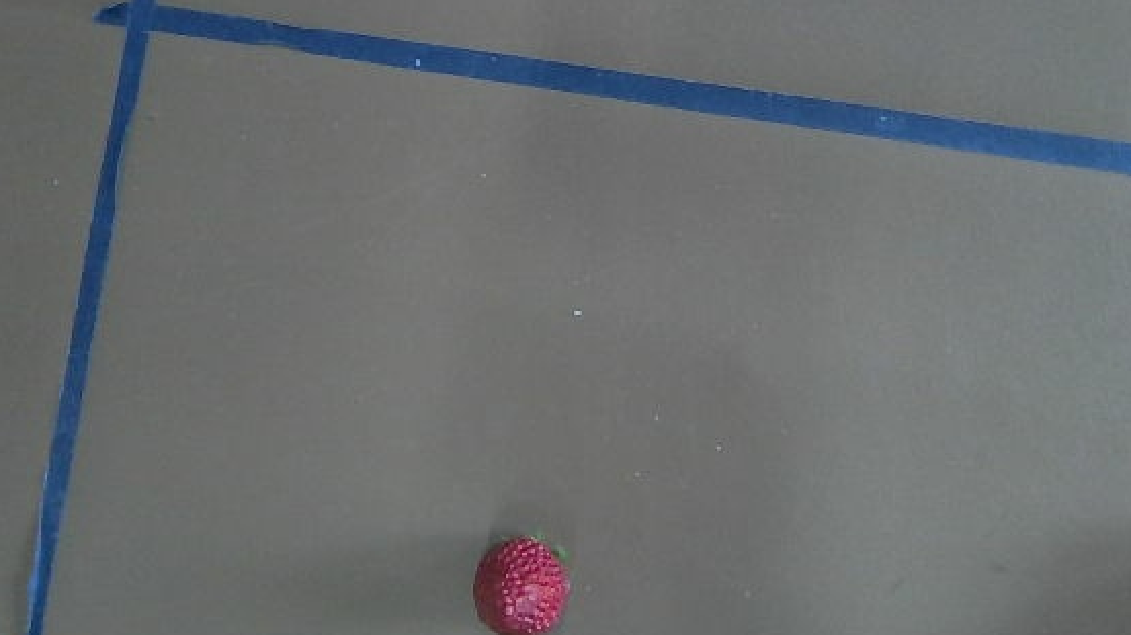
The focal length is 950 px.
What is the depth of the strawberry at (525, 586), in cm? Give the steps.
Real size: about 3.1 cm
Edges: (474, 586), (568, 586)
Apparent size = 568 - 474 = 94 px
Depth = focal length * real size / apparent size = 950 * 3.1 / 94 = 31.3 cm
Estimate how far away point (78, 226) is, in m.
0.362
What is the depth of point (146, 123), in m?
0.359
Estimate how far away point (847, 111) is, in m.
0.319
